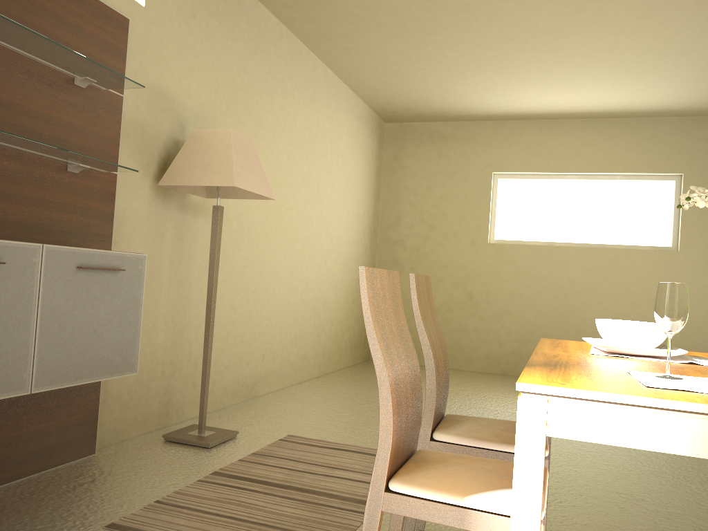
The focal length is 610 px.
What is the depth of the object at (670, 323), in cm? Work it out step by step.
Edge pixels: (671, 281), (671, 378)
True size ≈ 23.6 cm
Size in pixels = 378 - 281 = 97 px
Distance from the camera = focal length × true size / size in pixels = 610 × 23.6 / 97 = 148.4 cm
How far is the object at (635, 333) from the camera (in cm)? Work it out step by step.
Edge pixels: (597, 330), (666, 336)
True size ≈ 23.3 cm
Size in pixels = √((666 - 597)² + (336 - 330)²) = 69 px
Distance from the camera = focal length × true size / size in pixels = 610 × 23.3 / 69 = 206.0 cm
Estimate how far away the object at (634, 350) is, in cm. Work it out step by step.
Edge pixels: (584, 340), (687, 353)
True size ≈ 35.1 cm
Size in pixels = √((687 - 584)² + (353 - 340)²) = 104 px
Distance from the camera = focal length × true size / size in pixels = 610 × 35.1 / 104 = 205.9 cm
